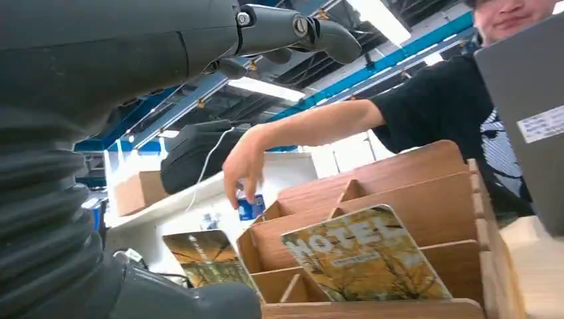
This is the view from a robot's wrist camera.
Query: Distance of the spot at [196, 156] from the lens? I need it in centimetres.
Result: 79.0
